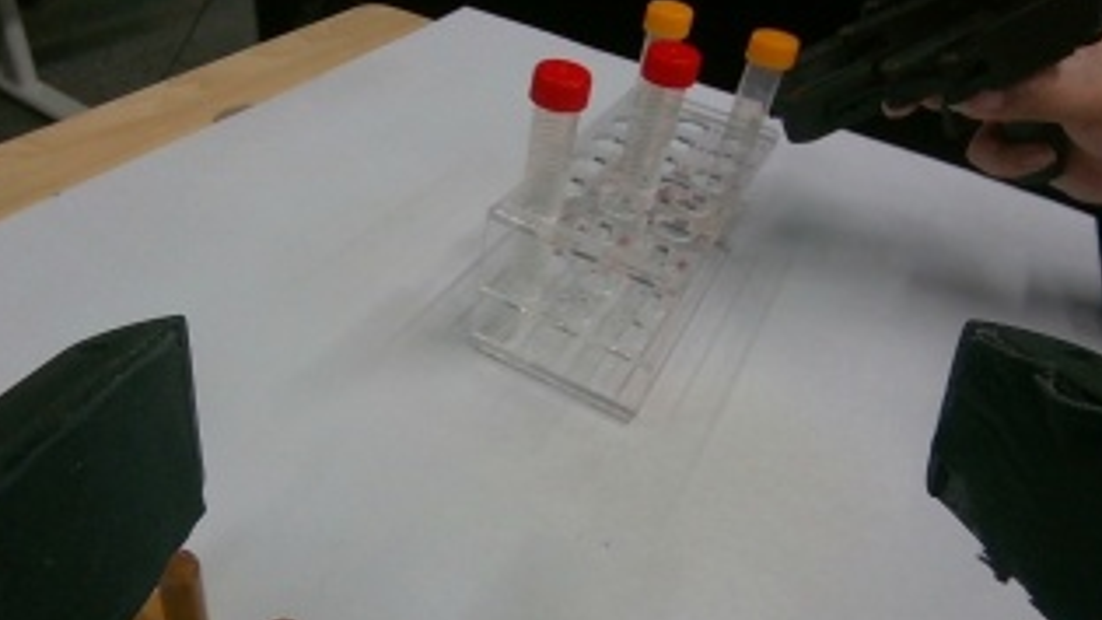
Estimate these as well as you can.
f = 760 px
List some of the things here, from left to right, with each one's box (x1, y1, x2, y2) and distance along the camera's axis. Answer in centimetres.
- clear plastic tube rack: [469, 98, 777, 420], 29.7 cm
- red-capped test tube: [525, 60, 591, 221], 26.0 cm
- red-capped test tube: [602, 39, 703, 217], 28.6 cm

